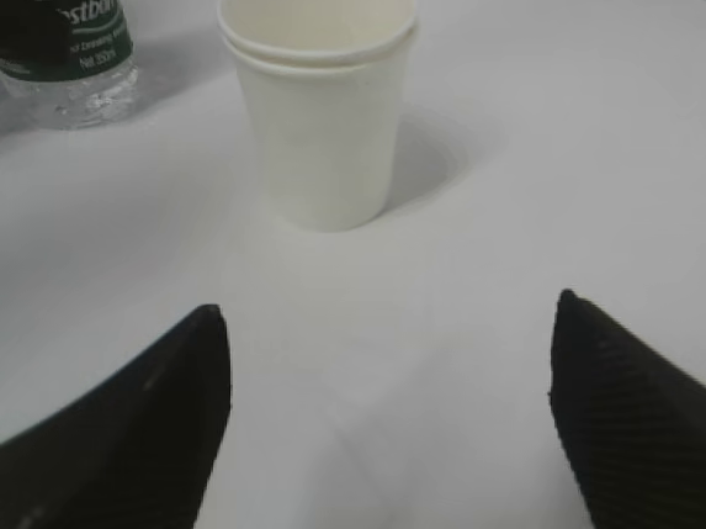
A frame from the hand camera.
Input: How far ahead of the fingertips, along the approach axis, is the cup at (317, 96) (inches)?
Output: 3.9 inches.
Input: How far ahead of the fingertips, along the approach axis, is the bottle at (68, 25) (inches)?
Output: 7.1 inches.
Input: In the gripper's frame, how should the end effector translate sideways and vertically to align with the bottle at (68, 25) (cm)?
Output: Left by 13.7 centimetres, then up by 3.7 centimetres.
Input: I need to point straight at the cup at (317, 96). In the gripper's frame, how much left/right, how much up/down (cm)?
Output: Left by 2.3 centimetres, then up by 2.5 centimetres.
